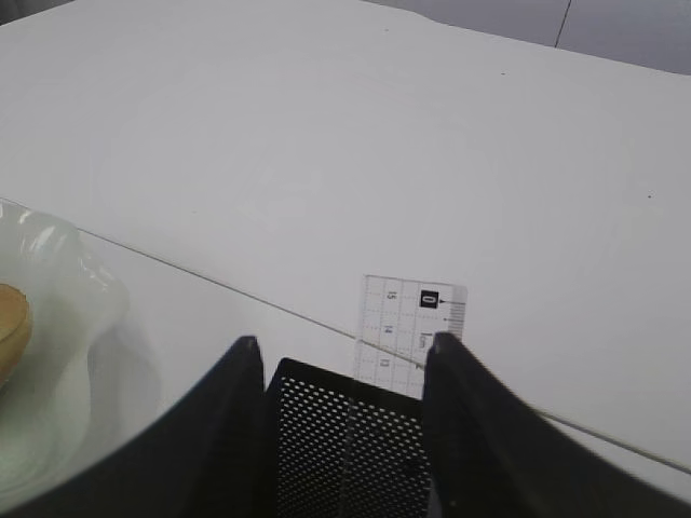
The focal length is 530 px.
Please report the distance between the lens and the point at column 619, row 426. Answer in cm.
27.9 centimeters.
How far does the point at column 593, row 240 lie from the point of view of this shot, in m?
Roughly 0.399 meters.
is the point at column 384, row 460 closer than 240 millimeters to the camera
Yes.
